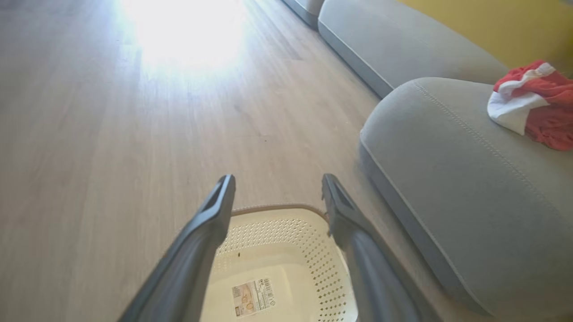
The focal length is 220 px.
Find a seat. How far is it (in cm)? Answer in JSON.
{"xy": [447, 179], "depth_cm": 47.8}
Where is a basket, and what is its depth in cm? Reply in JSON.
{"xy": [277, 237], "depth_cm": 49.3}
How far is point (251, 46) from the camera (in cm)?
122.6
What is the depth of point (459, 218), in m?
0.459
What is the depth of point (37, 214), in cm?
44.6
